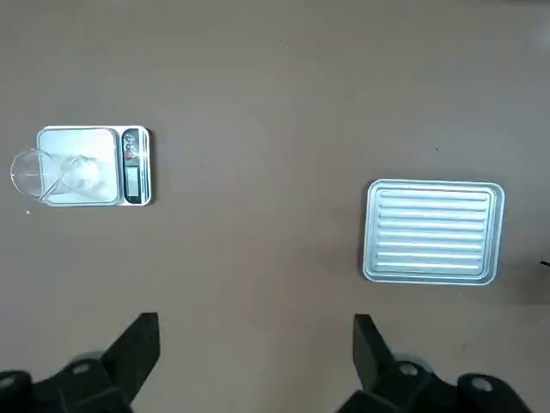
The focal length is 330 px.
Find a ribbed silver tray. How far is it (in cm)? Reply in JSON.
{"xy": [432, 231], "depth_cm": 63.9}
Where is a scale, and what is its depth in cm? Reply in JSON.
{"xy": [115, 152], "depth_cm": 61.5}
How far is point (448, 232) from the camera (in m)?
0.639
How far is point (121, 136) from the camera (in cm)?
61.8
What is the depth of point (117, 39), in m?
0.610
